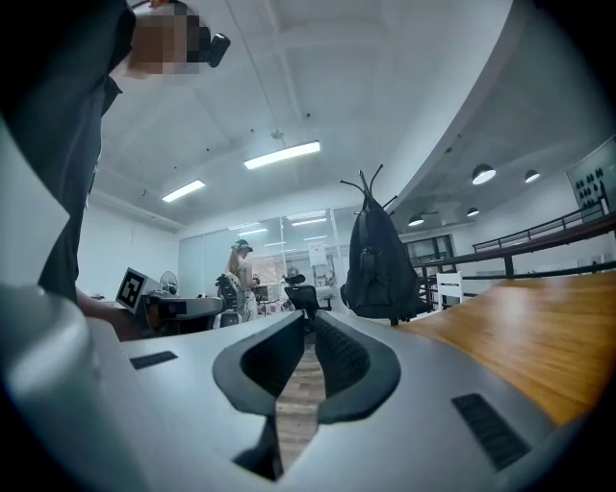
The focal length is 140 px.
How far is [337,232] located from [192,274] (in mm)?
3617

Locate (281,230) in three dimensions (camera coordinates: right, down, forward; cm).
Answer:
(-58.2, -27.9, 302.3)

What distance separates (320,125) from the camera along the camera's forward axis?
7.447 ft

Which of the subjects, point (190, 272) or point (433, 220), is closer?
point (190, 272)

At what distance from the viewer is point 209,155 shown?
2.430 meters

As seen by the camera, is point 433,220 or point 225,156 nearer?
point 225,156

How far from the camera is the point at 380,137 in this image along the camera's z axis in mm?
2383

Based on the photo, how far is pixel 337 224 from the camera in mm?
2942

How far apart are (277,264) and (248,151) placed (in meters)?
2.452

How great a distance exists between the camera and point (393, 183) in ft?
7.615

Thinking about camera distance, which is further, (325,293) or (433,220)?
(433,220)

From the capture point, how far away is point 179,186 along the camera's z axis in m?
2.892

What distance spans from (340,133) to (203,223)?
3869 mm

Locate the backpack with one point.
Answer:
(377, 260)

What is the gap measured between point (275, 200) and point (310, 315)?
8.282 feet

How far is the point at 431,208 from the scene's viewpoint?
4.293m

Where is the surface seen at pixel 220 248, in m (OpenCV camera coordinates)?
(-2.047, 0.121, 3.060)

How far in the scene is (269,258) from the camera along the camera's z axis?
291.8 centimetres
